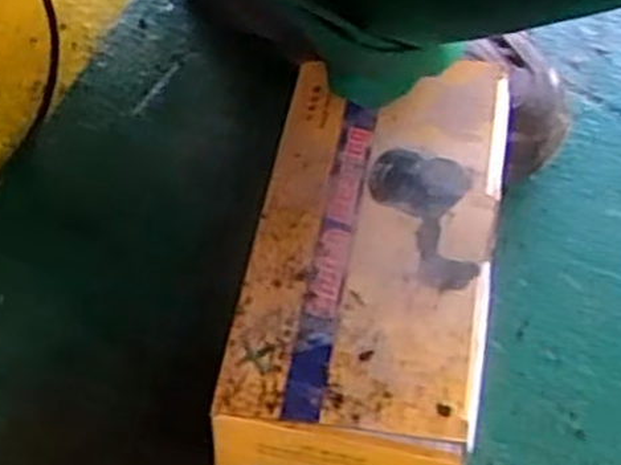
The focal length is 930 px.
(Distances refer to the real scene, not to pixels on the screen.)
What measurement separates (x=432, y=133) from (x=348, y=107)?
4.1cm

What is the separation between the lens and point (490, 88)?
407mm

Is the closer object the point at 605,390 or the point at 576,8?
the point at 576,8

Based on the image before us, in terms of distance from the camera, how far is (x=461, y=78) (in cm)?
41.0

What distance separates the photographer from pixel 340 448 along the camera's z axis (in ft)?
1.180

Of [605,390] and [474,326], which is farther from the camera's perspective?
[605,390]

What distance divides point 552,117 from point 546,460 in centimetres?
17.6

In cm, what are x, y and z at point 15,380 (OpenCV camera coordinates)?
(-14.1, 7.1, 44.1)

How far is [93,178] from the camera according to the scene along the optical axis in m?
0.497

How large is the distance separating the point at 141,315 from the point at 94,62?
6.36 inches

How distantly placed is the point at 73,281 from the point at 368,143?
0.172 meters

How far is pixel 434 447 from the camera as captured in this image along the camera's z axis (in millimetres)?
348

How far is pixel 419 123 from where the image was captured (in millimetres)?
398

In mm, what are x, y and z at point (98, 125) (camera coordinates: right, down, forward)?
(-118, -60, 512)

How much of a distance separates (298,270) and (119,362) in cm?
12.3

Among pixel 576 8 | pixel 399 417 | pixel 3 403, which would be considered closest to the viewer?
pixel 576 8

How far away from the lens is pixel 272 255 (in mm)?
383

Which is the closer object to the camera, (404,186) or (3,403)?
(404,186)

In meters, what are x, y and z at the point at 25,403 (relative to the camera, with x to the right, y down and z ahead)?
(-0.134, 0.081, 0.436)

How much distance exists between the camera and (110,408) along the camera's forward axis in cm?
43.5

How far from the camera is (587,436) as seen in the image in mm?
430

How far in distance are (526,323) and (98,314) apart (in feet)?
0.702

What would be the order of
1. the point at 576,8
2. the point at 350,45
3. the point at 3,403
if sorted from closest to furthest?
the point at 576,8 → the point at 350,45 → the point at 3,403
